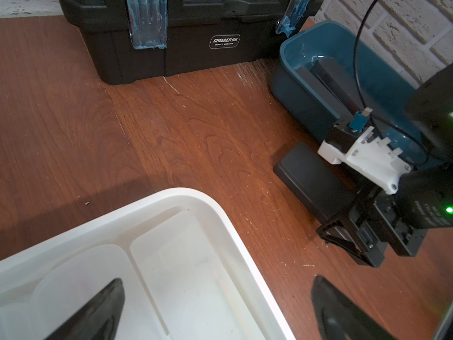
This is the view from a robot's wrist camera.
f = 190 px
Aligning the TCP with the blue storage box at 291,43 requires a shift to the right.
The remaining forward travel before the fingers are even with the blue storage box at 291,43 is 35 cm.
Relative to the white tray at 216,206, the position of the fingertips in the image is lower.
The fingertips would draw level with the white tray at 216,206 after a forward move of 10 cm.
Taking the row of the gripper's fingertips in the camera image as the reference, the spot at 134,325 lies below it.
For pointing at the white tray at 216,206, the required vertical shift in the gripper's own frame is down.
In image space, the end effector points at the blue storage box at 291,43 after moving up.
